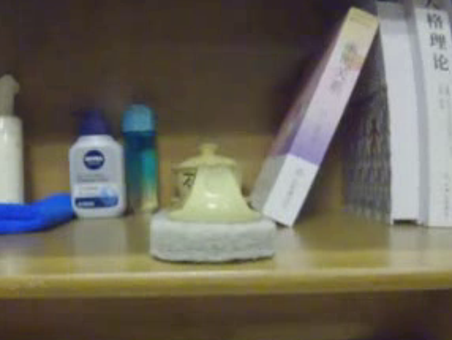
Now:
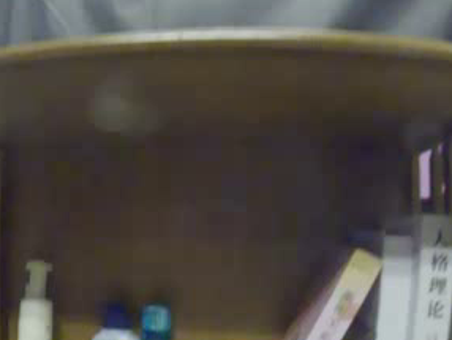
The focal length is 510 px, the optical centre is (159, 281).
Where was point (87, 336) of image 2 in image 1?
[63, 152]
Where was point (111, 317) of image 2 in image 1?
[88, 124]
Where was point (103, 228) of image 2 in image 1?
[73, 47]
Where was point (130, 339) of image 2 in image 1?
[111, 145]
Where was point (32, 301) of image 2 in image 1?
out of view
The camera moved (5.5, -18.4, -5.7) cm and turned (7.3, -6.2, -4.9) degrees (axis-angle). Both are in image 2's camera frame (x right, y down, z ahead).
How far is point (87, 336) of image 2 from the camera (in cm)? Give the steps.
Same point in image 1: (63, 152)
Lens distortion: too large to triangulate
Estimated depth ≈ 68.5 cm
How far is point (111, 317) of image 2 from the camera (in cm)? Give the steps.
Same point in image 1: (88, 124)
Lens distortion: too large to triangulate
Estimated depth ≈ 63.8 cm
